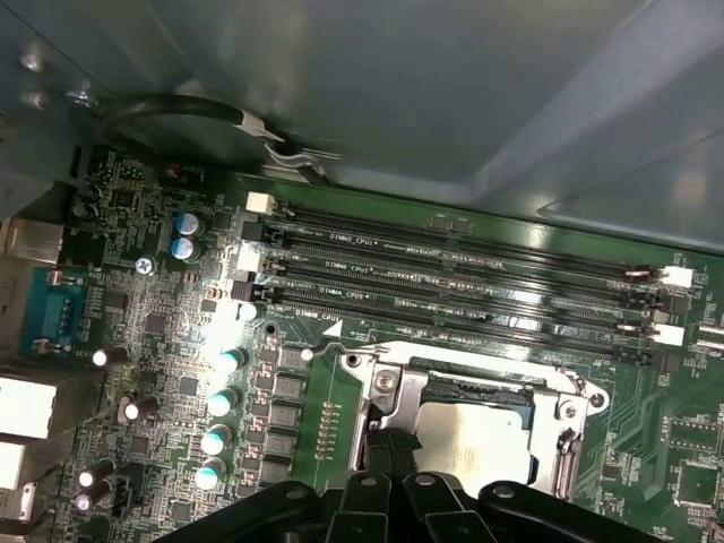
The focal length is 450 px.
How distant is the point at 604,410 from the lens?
6.74 inches

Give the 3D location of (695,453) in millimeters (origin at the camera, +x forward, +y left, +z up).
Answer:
(172, -130, -68)

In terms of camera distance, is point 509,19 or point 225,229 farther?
point 225,229

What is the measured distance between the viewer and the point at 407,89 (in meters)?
0.095

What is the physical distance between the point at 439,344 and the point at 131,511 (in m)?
0.130

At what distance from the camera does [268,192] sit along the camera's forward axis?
16.9 cm

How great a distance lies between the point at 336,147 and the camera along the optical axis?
14.3 cm

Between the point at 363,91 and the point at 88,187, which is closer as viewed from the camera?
the point at 363,91

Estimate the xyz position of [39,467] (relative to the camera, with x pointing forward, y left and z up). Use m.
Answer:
(0.146, 0.106, -0.063)

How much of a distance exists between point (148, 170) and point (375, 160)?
0.286 feet

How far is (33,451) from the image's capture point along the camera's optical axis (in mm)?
142

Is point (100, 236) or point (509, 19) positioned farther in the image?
point (100, 236)

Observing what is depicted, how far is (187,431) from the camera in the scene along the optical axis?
0.166 meters

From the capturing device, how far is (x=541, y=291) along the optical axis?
16.9 cm

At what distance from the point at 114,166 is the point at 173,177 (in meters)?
0.031

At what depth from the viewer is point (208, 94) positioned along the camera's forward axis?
0.367ft

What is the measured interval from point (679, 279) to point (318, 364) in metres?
0.132

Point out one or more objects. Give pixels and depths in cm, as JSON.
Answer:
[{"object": "cpu", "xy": [475, 445], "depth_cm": 16.5}]
